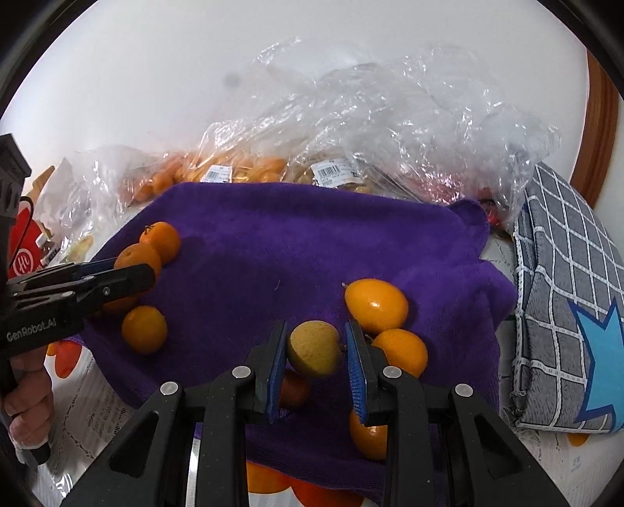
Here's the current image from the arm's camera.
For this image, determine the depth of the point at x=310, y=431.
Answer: 10.3 centimeters
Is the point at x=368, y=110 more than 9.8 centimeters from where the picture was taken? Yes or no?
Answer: yes
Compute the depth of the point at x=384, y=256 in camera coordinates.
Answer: 19.0 centimeters
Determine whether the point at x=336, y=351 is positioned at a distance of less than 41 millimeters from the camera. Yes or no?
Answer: no
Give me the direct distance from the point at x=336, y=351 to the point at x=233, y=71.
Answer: 40.5 centimeters
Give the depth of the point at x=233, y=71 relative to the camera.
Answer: 27.1 centimeters
